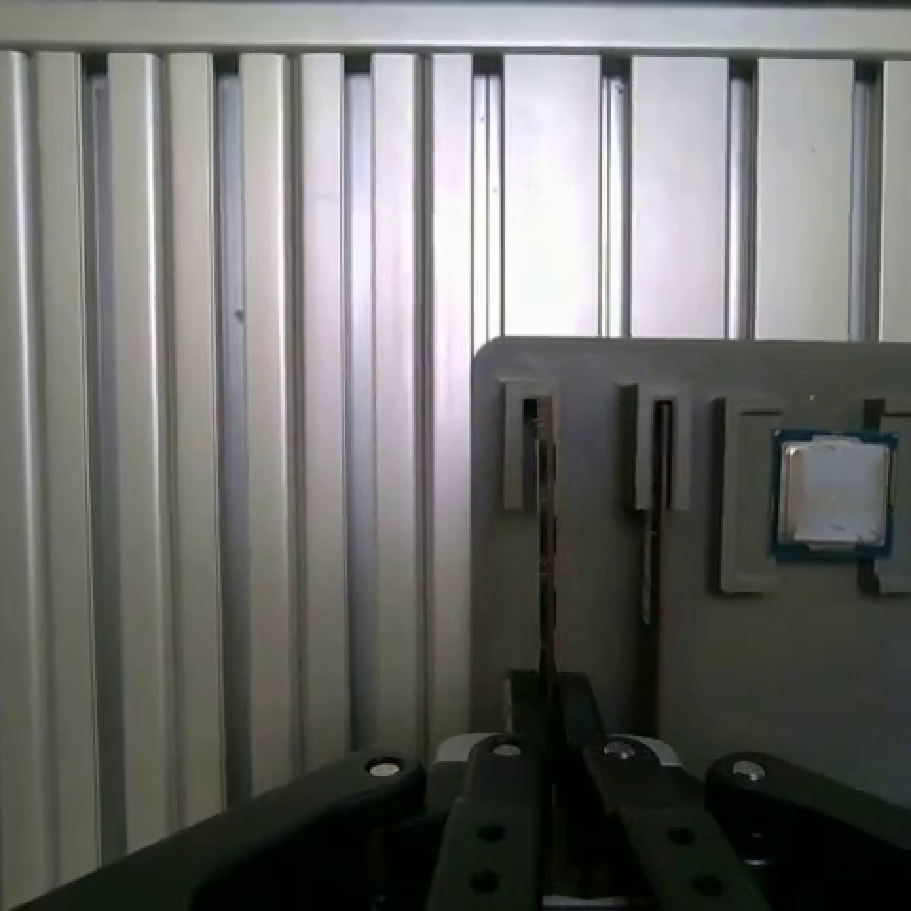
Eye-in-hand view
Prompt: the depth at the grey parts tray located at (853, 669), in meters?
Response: That's 0.230 meters.

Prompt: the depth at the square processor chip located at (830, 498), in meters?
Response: That's 0.215 meters.

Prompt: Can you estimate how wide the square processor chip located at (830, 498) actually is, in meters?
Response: Somewhere near 0.034 meters.

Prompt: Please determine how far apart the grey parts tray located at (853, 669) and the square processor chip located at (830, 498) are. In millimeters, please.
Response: About 57 millimeters, straight-line.

